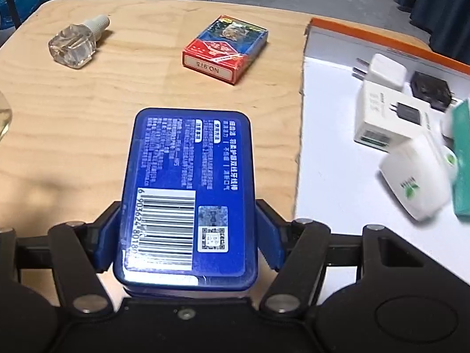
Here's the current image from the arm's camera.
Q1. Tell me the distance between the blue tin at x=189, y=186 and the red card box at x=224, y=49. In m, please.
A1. The distance of the blue tin at x=189, y=186 from the red card box at x=224, y=49 is about 0.211 m.

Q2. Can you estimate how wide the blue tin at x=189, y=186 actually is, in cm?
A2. From the image, the width of the blue tin at x=189, y=186 is estimated at 4.9 cm.

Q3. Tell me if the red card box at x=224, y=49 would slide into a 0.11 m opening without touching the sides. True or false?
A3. True

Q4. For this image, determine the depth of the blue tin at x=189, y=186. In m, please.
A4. Looking through the camera, the blue tin at x=189, y=186 is about 0.124 m away.

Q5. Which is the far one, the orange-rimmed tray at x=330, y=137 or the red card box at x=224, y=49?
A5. Given the orange-rimmed tray at x=330, y=137 and the red card box at x=224, y=49, the farther one from the lens is the red card box.

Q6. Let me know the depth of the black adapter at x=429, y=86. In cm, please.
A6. From the viewpoint of this photo, the black adapter at x=429, y=86 is 27.3 cm away.

